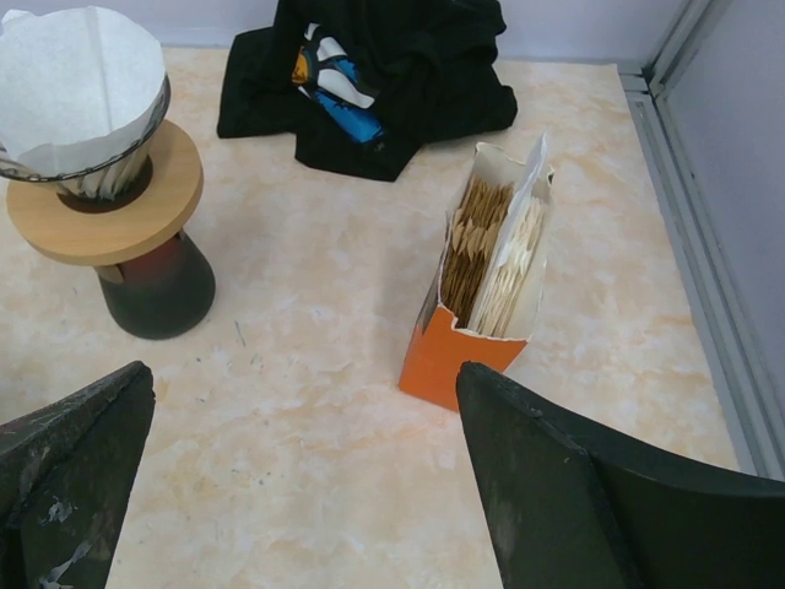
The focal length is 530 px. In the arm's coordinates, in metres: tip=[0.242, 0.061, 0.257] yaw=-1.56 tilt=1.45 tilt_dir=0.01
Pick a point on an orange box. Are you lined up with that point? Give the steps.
Orange box: pixel (445, 346)
Going straight down, the gripper lands at: (321, 529)
Error right in the picture ≈ 0.077 m
Error up in the picture ≈ 0.086 m
Picture right, in the arm's axes = (cos(yaw), sin(yaw)) = (cos(-1.56), sin(-1.56)) = (0.011, -1.000)
Picture up, in the arm's axes = (-sin(yaw), cos(yaw)) = (1.000, 0.011)
Move = error right × picture right + error up × picture up = 0.077 × (0.011, -1.000) + 0.086 × (1.000, 0.011) = (0.087, -0.076) m
Goal = tip + move = (0.242, 0.061) + (0.087, -0.076) = (0.329, -0.015) m
Distance to move = √(0.087² + (-0.076)²) = 0.116 m
Lined up (within 0.02 m)? 0.116 ≥ 0.02, so no
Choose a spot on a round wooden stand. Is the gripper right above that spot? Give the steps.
Round wooden stand: pixel (131, 242)
Going straight down, the gripper lands at: (321, 529)
Error right in the picture ≈ -0.107 m
Error up in the picture ≈ 0.130 m
Picture right, in the arm's axes = (cos(yaw), sin(yaw)) = (cos(-1.56), sin(-1.56)) = (0.011, -1.000)
Picture up, in the arm's axes = (-sin(yaw), cos(yaw)) = (1.000, 0.011)
Move = error right × picture right + error up × picture up = -0.107 × (0.011, -1.000) + 0.130 × (1.000, 0.011) = (0.129, 0.108) m
Goal = tip + move = (0.242, 0.061) + (0.129, 0.108) = (0.371, 0.169) m
Distance to move = √(0.129² + 0.108²) = 0.168 m
Lined up (within 0.02 m)? 0.168 ≥ 0.02, so no
